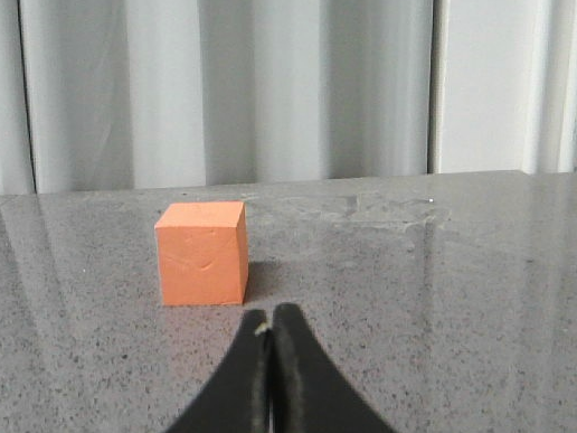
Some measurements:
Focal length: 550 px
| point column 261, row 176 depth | 75 centimetres |
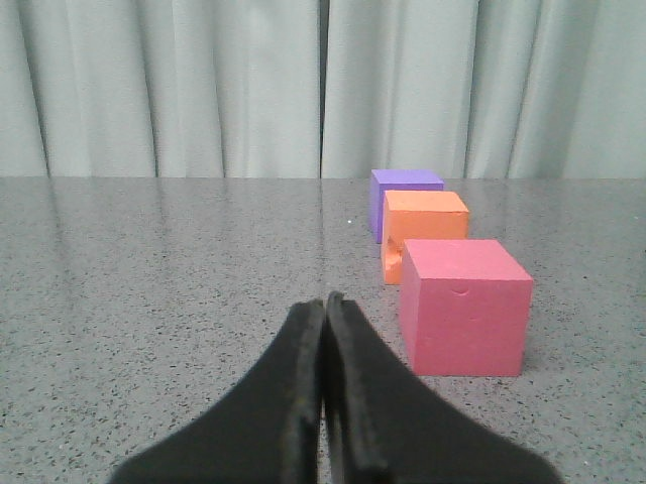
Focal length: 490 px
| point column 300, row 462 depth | 6 centimetres |
